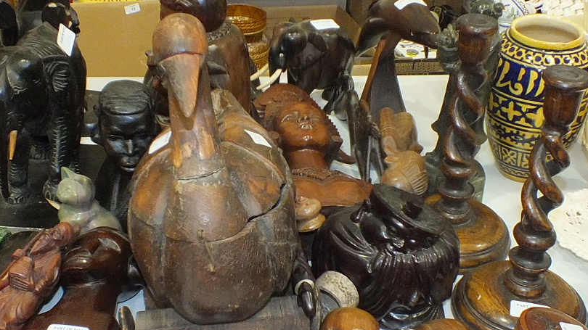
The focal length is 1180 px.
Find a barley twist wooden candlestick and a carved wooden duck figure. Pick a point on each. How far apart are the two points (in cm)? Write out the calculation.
Barley twist wooden candlestick: pixel (532, 232), depth ≈ 133.9 cm
Carved wooden duck figure: pixel (208, 194), depth ≈ 123.0 cm
Offset across the image ≈ 37.0 cm
Depth offset = 133.9 - 123.0 = 10.9 cm
Distance = sqrt(offset across the image^2 + depth offset^2) = sqrt(37.0^2 + 10.9^2) = 38.6 cm
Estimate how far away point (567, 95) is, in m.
1.257
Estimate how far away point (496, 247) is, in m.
1.472
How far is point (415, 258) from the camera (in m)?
1.332
